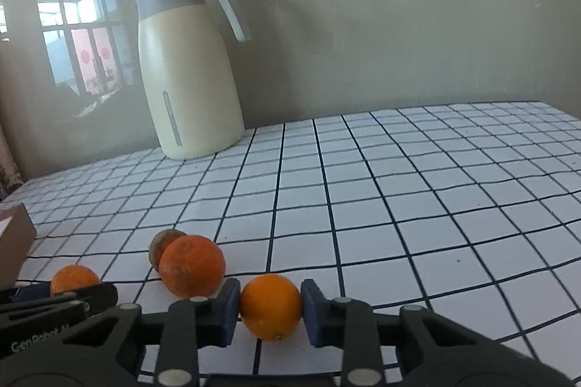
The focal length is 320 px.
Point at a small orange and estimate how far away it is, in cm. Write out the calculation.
Location: (269, 301)
Opposite edges: (270, 274), (270, 340)
Span in pixels = 340 - 274 = 66 px
Actual span ≈ 2.8 cm
Distance from the camera = focal length * actual span / span in pixels = 320 * 2.8 / 66 = 13.6 cm
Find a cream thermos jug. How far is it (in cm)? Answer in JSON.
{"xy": [191, 89], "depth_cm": 39.9}
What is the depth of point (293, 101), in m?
0.525
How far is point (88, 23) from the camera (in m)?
0.469
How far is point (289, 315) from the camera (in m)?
0.126
